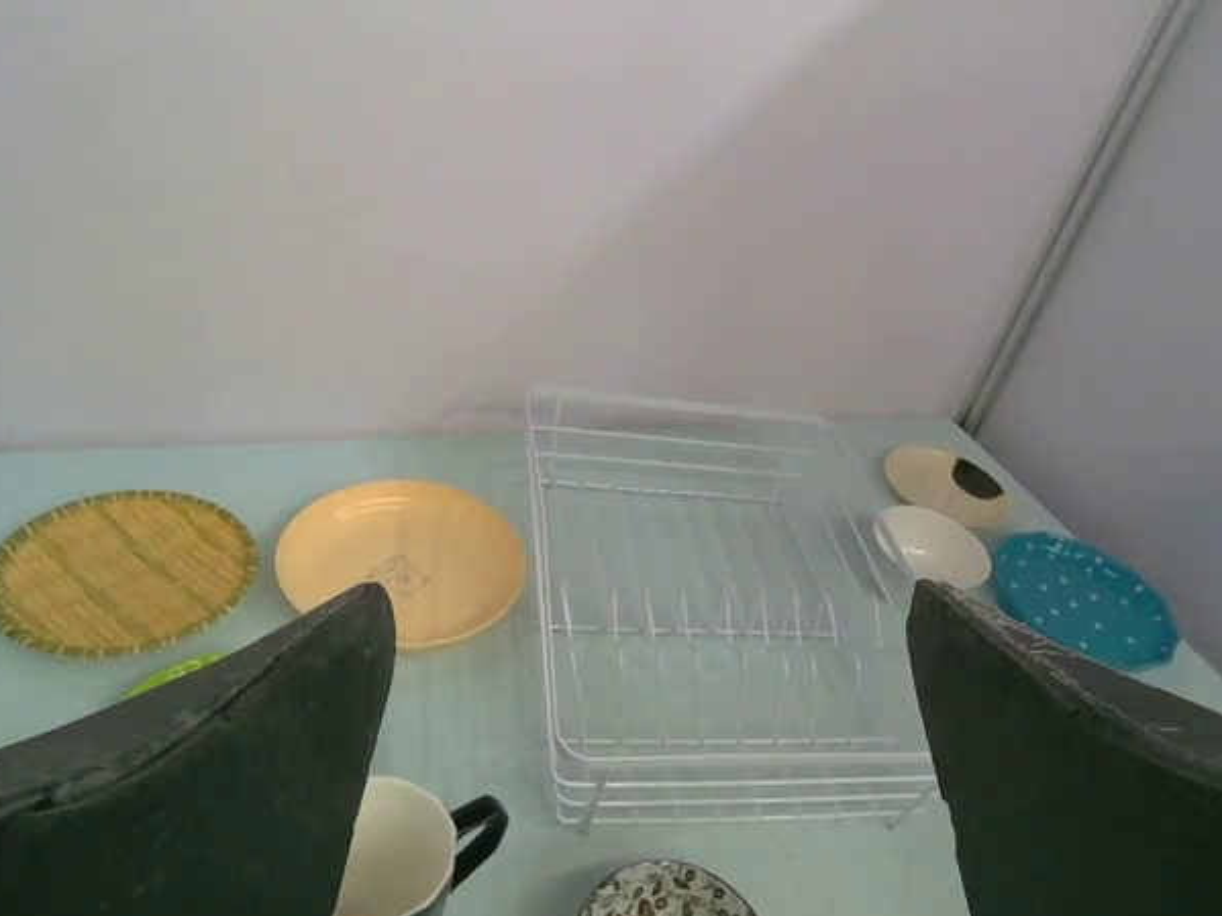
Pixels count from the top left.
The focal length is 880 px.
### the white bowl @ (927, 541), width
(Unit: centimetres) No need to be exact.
7 centimetres

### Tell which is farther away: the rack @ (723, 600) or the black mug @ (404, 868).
the rack

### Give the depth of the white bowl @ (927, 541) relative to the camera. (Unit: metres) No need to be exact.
0.89 metres

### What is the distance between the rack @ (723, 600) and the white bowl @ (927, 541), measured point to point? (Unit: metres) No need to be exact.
0.23 metres

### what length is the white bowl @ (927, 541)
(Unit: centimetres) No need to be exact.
12 centimetres

